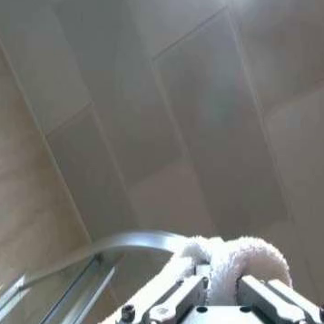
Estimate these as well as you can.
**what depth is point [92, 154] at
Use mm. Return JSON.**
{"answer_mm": 1312}

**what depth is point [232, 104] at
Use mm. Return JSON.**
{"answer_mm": 1057}

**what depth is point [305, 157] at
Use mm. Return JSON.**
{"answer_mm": 1015}

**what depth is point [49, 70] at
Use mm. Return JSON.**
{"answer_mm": 1270}

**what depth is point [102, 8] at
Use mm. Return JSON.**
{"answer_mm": 1128}

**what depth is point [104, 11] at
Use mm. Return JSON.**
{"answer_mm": 1127}

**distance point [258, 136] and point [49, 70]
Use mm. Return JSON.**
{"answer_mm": 853}

